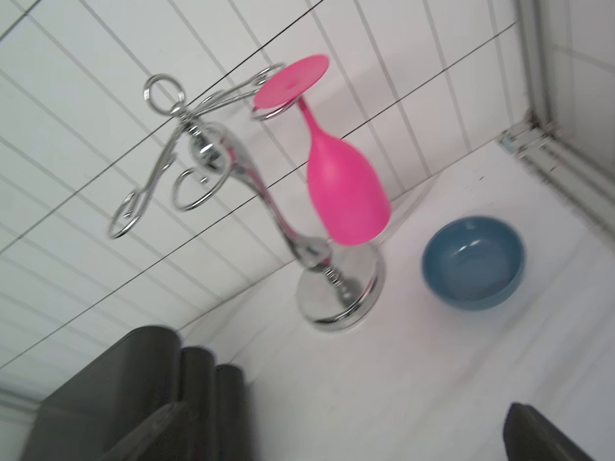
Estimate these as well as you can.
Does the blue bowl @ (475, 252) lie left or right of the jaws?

Confirmed: right.

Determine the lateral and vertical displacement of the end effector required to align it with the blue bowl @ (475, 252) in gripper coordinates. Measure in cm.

Shift 15.7 cm right and 11.9 cm down.

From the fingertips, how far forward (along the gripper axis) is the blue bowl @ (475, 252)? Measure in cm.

Close to 30.9 cm.

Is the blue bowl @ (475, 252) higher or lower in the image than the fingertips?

In the image, the blue bowl @ (475, 252) appears higher than the fingertips.

